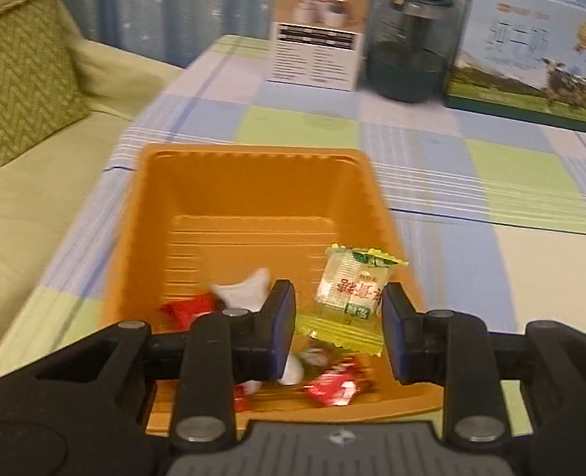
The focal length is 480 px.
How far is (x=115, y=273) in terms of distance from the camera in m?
0.31

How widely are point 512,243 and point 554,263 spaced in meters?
0.05

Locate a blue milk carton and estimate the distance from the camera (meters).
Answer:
(534, 50), 0.598 meters

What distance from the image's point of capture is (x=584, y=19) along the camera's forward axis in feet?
1.81

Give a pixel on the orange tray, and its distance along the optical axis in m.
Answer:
(251, 188), 0.447 m

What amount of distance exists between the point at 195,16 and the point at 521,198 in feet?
3.11

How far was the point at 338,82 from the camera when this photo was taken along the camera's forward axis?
677mm

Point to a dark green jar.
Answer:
(413, 44)

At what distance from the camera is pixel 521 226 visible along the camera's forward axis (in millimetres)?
486

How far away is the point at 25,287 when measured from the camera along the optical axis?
79.6 cm

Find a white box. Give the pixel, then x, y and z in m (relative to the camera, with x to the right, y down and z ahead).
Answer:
[322,18], at (0.037, -0.304, 0.615)

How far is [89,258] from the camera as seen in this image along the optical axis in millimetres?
403

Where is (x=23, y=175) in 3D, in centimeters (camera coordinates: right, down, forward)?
(-63.1, -12.4, 98.1)

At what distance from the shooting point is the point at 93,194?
1.533ft

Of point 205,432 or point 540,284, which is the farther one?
point 540,284

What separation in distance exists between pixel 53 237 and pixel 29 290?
124 mm

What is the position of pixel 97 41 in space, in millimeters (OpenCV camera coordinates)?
(-620, -582, 1300)

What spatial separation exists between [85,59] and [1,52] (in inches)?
10.60

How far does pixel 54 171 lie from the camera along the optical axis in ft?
3.29

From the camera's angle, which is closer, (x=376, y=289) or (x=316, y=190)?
(x=376, y=289)

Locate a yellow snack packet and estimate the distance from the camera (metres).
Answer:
(353,297), 0.154 metres

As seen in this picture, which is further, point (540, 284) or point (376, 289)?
point (540, 284)
